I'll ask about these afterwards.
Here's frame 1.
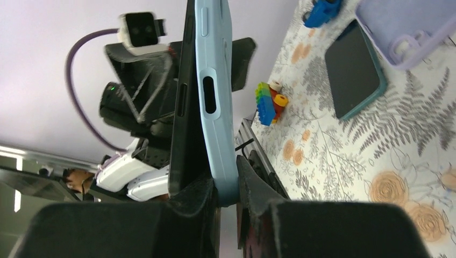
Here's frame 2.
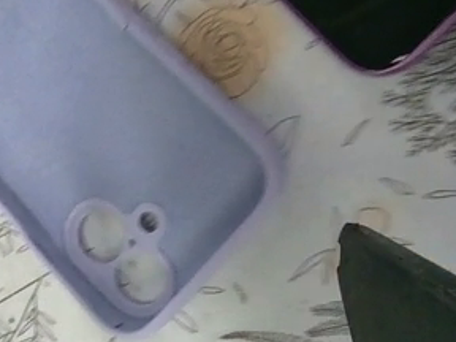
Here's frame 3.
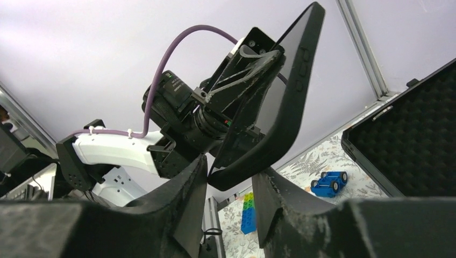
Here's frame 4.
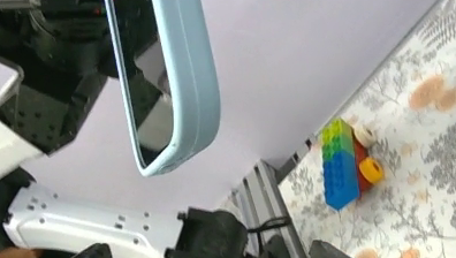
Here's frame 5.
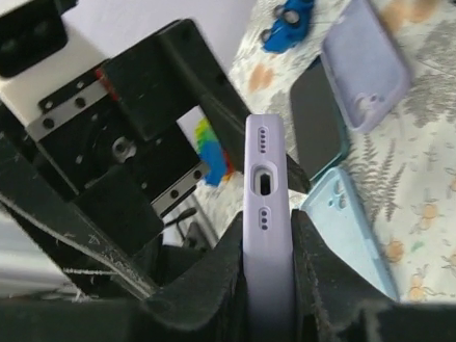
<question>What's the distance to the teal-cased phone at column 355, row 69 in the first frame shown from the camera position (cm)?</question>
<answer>29.4</answer>
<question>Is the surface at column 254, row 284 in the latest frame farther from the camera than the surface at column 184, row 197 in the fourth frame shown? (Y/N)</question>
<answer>N</answer>
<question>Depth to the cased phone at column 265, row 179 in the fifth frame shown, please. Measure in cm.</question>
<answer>12.5</answer>
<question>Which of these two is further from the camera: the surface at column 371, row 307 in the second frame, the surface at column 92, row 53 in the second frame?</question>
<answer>surface at column 92, row 53 in the second frame</answer>
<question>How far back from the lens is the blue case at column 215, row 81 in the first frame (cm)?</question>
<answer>11.2</answer>
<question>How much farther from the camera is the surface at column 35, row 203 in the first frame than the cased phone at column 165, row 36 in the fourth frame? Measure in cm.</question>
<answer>249.9</answer>
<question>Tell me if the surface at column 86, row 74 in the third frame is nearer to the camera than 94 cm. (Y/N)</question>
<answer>Y</answer>
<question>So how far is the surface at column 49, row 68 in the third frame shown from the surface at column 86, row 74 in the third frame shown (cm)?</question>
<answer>10.1</answer>
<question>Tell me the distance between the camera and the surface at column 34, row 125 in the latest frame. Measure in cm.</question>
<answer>24.2</answer>
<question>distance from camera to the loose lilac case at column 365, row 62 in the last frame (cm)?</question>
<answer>42.2</answer>
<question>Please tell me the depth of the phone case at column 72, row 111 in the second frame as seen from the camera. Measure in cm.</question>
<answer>21.1</answer>
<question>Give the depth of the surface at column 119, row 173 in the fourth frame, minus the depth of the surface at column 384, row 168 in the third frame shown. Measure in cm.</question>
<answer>44.7</answer>
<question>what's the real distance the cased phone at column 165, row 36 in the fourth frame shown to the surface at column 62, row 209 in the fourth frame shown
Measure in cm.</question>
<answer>44.8</answer>
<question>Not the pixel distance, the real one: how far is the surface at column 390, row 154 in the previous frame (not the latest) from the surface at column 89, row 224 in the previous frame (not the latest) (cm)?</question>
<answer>34.4</answer>
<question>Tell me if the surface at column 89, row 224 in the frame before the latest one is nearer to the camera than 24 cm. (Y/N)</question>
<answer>N</answer>
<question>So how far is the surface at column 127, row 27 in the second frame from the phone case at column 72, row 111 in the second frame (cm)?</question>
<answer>3.2</answer>
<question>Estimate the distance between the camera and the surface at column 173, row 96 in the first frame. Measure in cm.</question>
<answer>23.0</answer>
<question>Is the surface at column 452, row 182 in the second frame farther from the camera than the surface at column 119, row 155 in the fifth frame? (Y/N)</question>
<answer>N</answer>
